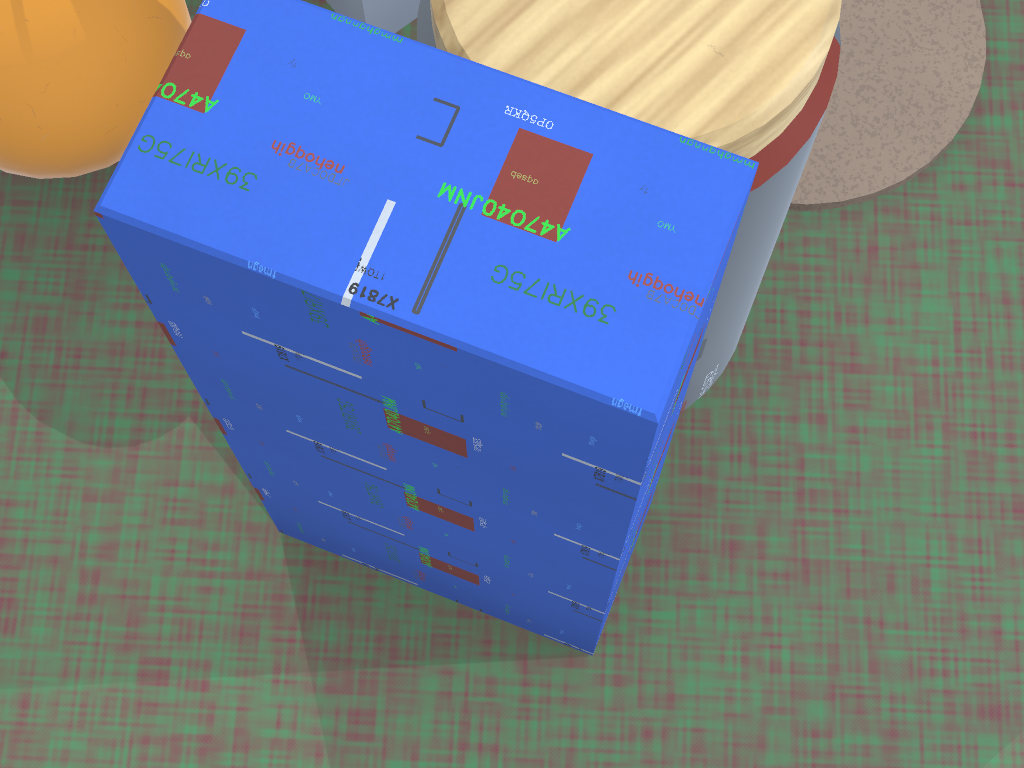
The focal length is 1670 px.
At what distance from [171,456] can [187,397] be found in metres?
0.015

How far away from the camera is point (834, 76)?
288 mm

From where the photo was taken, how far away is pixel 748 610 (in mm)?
392

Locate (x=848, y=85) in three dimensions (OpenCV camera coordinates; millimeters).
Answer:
(86, -77, 430)

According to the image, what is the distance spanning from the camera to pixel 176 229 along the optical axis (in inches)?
8.64

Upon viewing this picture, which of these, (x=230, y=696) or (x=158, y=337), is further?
(x=158, y=337)

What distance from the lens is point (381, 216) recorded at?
0.722 feet

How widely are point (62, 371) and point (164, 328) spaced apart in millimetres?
157

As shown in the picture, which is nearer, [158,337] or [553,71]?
[553,71]

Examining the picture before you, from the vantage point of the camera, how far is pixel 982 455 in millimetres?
403

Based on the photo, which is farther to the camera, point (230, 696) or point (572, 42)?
point (230, 696)

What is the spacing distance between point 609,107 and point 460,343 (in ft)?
0.219

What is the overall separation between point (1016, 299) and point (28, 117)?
24.1 cm

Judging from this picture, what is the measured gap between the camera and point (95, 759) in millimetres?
381

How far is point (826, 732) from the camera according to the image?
0.383m

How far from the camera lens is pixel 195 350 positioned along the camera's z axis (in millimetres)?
268

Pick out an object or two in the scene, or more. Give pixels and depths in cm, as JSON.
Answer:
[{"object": "box", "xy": [426, 299], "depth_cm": 21.6}]

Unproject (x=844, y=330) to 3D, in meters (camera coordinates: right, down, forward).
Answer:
(0.082, -0.013, 0.413)
